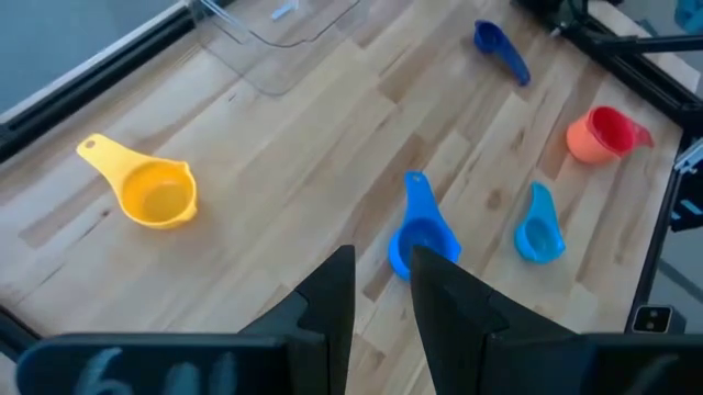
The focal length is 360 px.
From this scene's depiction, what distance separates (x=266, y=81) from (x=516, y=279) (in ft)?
1.41

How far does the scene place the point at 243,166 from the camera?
1.420 feet

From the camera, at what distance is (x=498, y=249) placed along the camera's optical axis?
485mm

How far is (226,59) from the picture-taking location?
47.5 centimetres

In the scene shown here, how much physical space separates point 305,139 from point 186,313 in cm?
24.6

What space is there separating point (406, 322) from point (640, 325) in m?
0.33

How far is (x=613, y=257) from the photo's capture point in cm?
53.2

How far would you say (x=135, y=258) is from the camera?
0.37 meters

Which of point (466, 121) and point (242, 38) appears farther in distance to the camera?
point (466, 121)

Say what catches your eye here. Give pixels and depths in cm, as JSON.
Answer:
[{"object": "yellow cup", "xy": [154, 192], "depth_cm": 39.2}]

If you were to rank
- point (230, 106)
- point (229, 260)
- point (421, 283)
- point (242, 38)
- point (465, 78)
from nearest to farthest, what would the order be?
1. point (421, 283)
2. point (229, 260)
3. point (230, 106)
4. point (242, 38)
5. point (465, 78)

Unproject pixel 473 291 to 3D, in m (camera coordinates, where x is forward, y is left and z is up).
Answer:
(0.074, -0.025, -0.019)

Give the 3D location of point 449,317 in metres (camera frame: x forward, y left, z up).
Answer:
(0.074, -0.020, -0.024)

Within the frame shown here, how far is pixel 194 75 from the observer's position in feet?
1.49

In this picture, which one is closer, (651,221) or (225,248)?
(225,248)

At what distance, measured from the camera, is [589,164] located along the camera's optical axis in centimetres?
58.2

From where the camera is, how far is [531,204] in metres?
0.52

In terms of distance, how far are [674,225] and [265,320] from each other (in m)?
0.76
